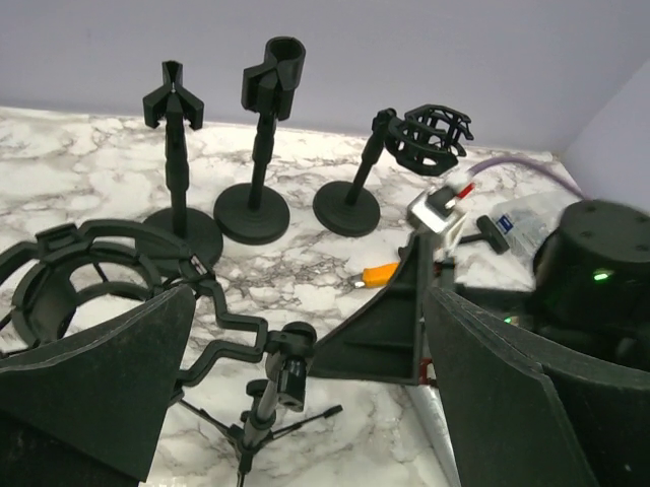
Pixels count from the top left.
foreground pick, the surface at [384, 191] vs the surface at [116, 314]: The surface at [116, 314].
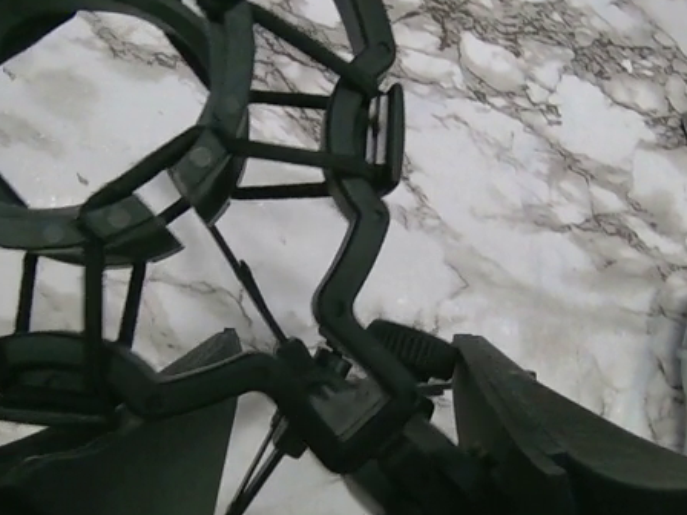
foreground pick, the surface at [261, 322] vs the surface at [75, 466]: The surface at [75, 466].
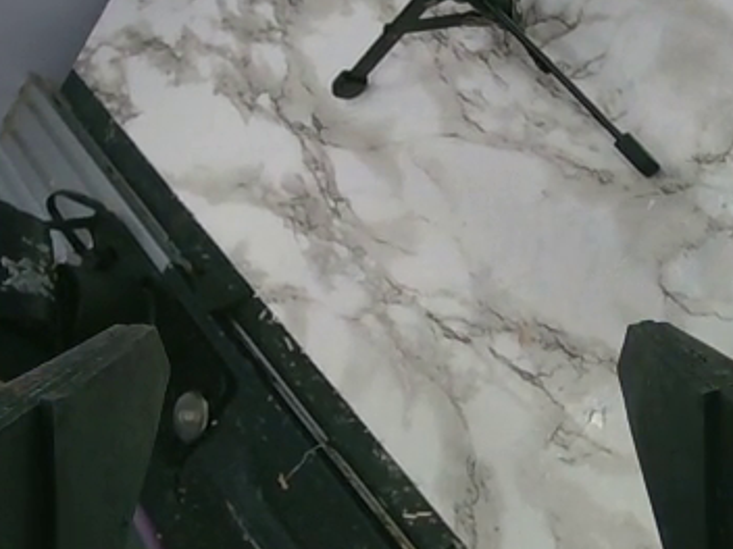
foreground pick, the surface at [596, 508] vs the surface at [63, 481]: The surface at [63, 481].
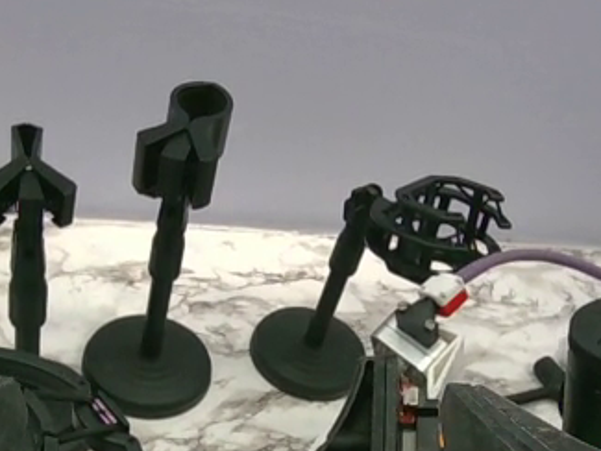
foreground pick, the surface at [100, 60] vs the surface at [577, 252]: The surface at [100, 60].
